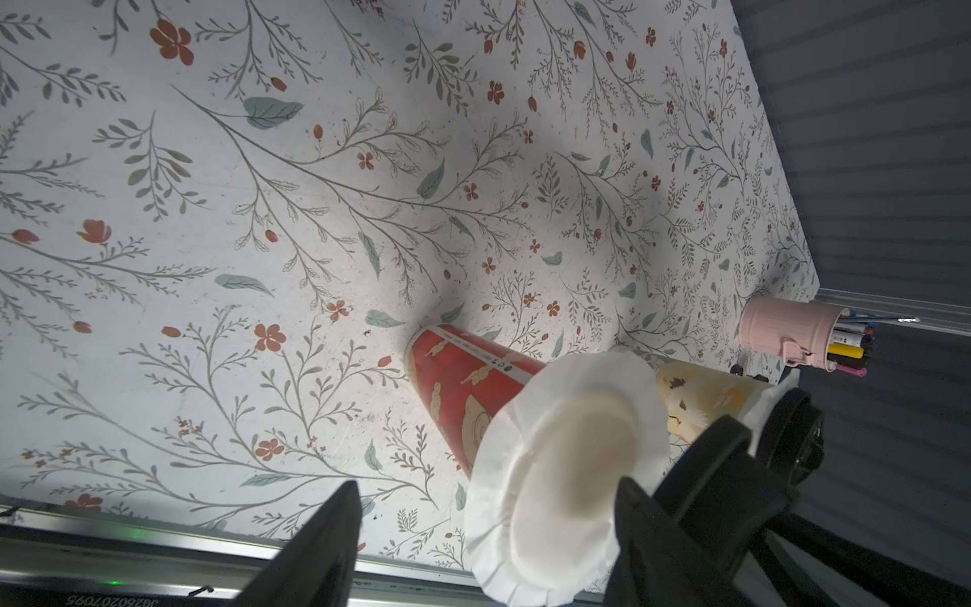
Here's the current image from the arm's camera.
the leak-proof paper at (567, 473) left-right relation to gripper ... Right.
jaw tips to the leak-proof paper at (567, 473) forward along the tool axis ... 1.4 inches.
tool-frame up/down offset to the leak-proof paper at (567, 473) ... Down 1.5 inches.
